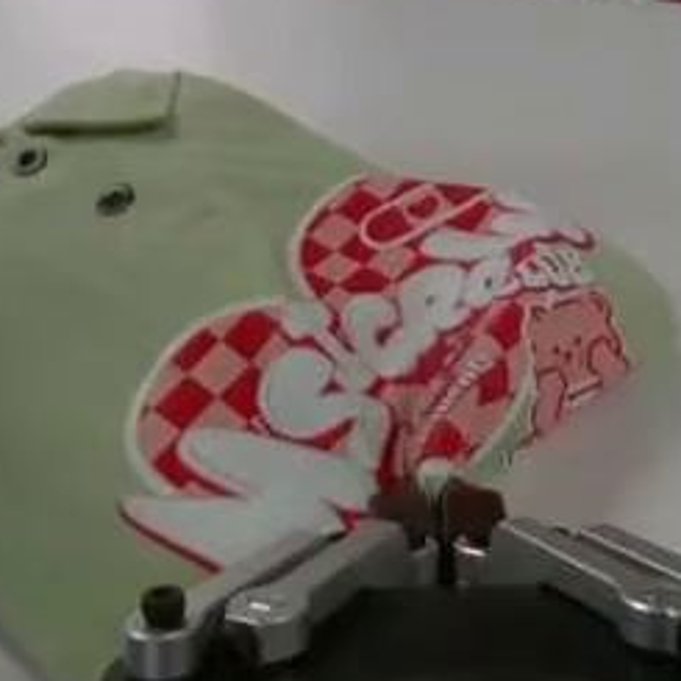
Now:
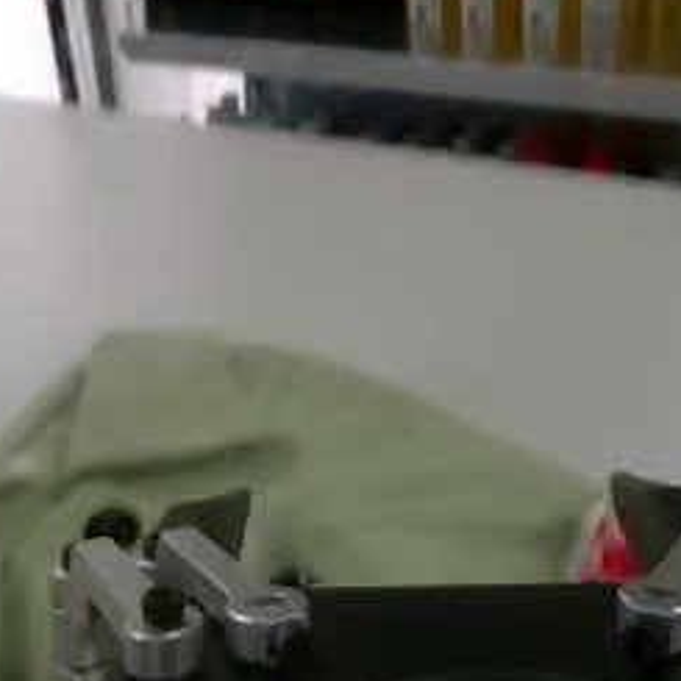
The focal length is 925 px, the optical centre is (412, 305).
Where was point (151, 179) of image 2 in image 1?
[288, 9]
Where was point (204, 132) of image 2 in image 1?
out of view
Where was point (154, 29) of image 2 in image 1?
out of view
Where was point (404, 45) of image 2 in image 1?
out of view
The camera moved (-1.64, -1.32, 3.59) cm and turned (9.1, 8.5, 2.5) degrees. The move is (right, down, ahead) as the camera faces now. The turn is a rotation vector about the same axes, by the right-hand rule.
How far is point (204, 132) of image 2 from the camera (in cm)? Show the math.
Same point in image 1: out of view, so can't triangulate
Depth: about 64.9 cm
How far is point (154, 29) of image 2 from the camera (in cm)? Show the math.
Same point in image 1: out of view, so can't triangulate
Depth: about 132.0 cm
